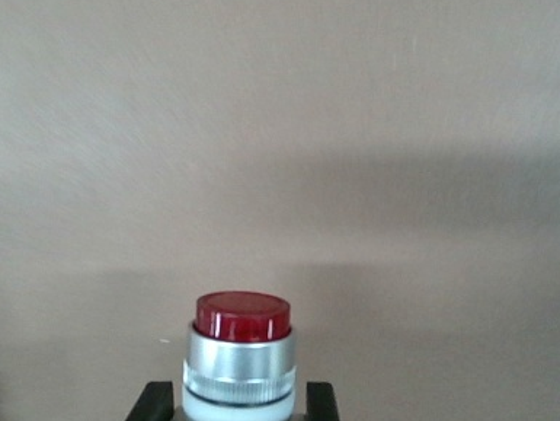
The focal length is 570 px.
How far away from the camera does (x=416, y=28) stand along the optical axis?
0.209m

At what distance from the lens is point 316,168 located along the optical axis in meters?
0.214

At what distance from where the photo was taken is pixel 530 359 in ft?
0.726

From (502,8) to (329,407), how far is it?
0.512 feet

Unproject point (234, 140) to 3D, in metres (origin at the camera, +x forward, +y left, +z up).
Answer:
(0.212, 0.017, 0.026)

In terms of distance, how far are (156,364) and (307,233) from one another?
79 millimetres

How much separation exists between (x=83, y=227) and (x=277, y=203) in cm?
7.5

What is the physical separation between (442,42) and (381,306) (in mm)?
102

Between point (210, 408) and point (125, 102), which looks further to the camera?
point (125, 102)

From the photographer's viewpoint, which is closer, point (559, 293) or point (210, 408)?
point (210, 408)

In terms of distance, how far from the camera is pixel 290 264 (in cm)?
21.7

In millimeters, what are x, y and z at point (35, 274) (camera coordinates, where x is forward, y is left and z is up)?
(217, 95, -25)

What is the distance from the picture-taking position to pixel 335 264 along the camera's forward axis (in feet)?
0.713

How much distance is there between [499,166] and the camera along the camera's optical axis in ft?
0.702

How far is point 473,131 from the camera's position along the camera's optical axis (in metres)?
0.213

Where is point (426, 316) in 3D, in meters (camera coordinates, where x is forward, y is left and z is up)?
(0.220, -0.057, -0.041)

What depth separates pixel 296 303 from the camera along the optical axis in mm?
219

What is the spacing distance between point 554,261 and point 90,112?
0.186 meters

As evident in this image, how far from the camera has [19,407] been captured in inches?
8.76

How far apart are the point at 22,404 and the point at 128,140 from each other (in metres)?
0.114
